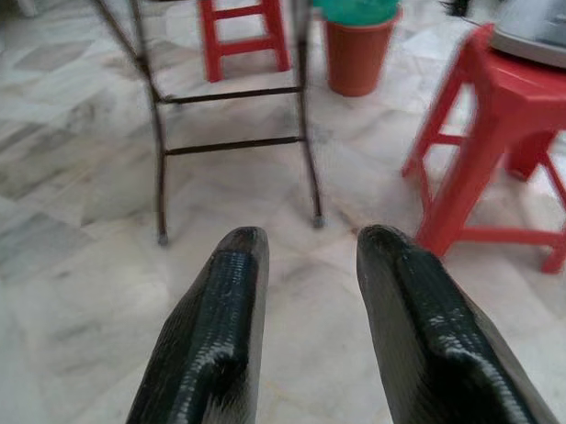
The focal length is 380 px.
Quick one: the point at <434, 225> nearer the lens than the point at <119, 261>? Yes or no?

Yes

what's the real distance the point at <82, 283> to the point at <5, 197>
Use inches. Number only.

18.0

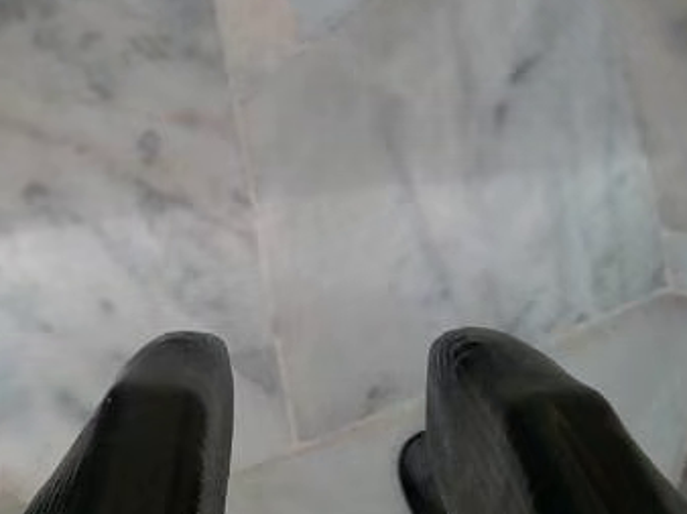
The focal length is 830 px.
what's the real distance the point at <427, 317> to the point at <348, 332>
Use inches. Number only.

2.6

